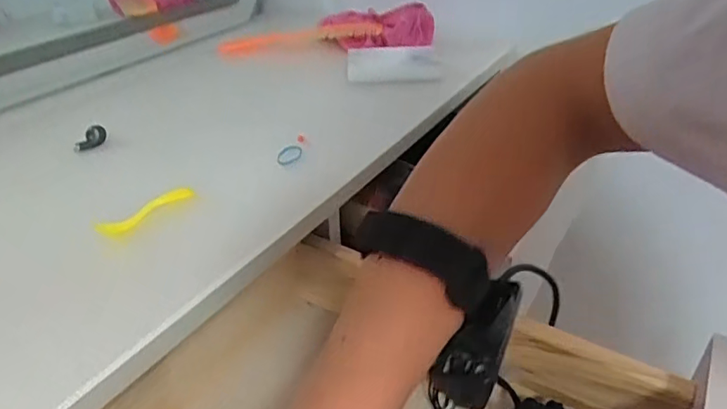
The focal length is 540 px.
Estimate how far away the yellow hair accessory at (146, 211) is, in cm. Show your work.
Edges: (100, 233), (193, 191)
Actual span ≈ 7.2 cm
Span in pixels = √((193 − 100)² + (233 − 191)²) = 102 px
Depth = focal length × actual span ÷ span in pixels = 540 × 7.2 ÷ 102 = 38.1 cm
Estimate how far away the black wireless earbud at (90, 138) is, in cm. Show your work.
Edges: (99, 124), (78, 152)
Actual span ≈ 3.1 cm
Span in pixels = √((99 − 78)² + (152 − 124)²) = 35 px
Depth = focal length × actual span ÷ span in pixels = 540 × 3.1 ÷ 35 = 47.8 cm
